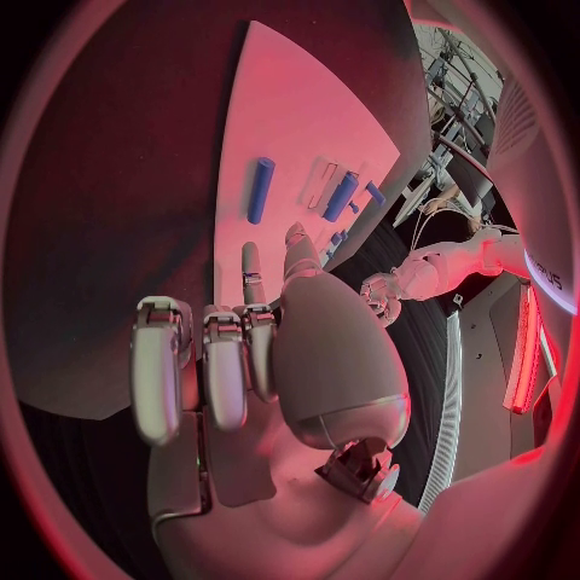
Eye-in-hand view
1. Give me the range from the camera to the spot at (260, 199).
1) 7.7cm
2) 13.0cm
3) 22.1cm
2
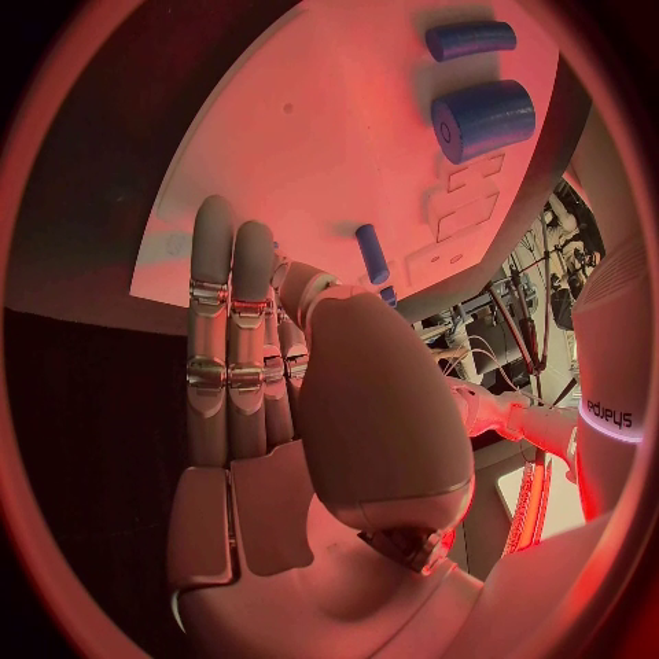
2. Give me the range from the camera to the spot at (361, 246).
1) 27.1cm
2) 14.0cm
2
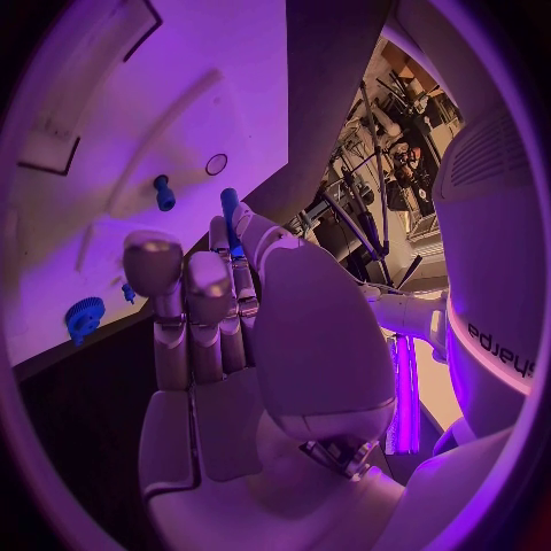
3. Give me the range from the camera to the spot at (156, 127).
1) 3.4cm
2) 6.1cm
2
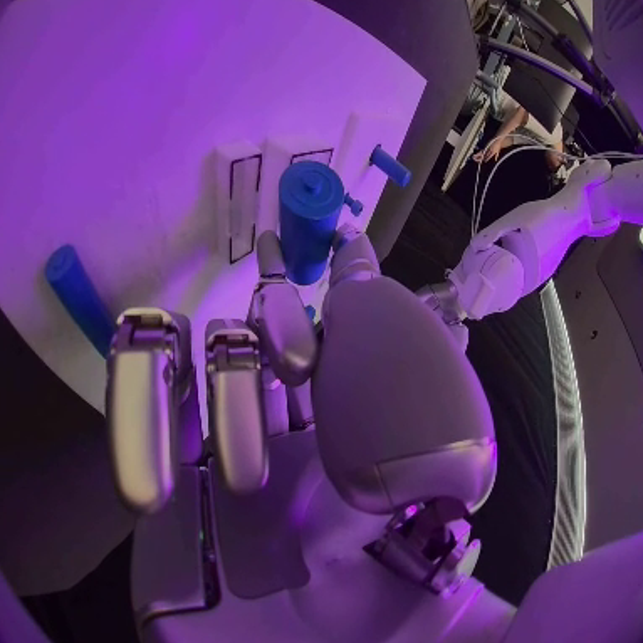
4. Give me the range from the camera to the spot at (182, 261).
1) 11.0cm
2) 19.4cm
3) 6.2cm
1
